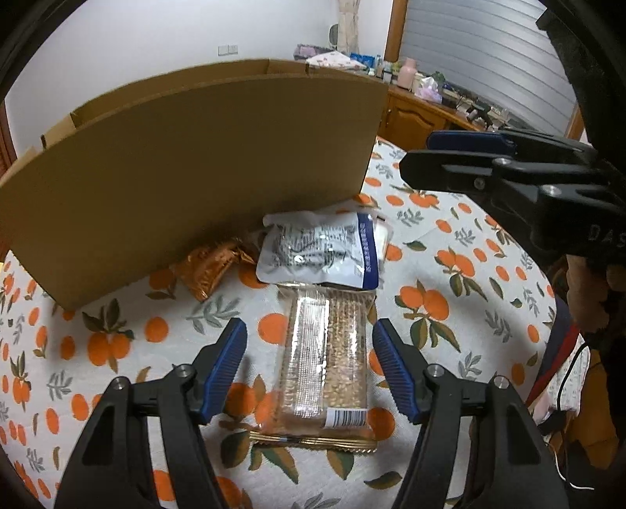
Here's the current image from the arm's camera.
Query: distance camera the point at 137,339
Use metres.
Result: 0.128
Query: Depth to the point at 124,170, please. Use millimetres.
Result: 95
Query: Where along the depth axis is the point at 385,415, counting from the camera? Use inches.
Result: 4.5
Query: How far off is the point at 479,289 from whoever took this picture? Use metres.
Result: 0.187
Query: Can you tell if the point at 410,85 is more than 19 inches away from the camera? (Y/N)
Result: Y
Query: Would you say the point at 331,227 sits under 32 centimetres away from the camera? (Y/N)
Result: Y
